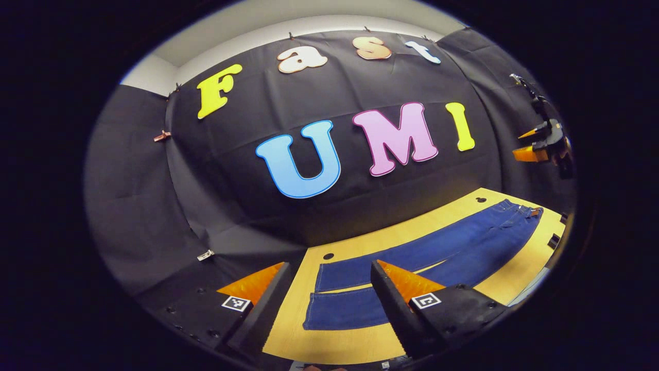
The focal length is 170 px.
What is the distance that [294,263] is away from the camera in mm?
709

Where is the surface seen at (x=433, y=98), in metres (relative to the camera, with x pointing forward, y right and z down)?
(0.585, 0.518, -0.515)

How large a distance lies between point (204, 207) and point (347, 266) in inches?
27.61

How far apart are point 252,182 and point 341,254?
19.67 inches

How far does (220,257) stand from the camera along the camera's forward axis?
64.2 centimetres

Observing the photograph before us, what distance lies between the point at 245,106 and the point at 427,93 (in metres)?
0.845

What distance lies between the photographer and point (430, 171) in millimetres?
669

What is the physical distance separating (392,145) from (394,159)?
66 mm

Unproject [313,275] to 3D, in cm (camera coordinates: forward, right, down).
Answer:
(53.9, -6.3, 37.2)

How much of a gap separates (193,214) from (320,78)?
2.999 feet

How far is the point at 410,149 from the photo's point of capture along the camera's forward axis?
63.2 cm

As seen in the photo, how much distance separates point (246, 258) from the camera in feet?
2.199

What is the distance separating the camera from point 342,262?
22.59 inches

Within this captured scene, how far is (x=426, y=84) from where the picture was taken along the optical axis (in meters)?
0.560

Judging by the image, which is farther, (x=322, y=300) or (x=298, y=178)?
(x=298, y=178)

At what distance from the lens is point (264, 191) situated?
0.640 m

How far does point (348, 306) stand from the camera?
1.120 feet

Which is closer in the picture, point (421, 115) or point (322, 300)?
point (322, 300)

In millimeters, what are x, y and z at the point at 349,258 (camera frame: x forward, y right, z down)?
(586, 75, 309)

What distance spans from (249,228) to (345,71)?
0.891m
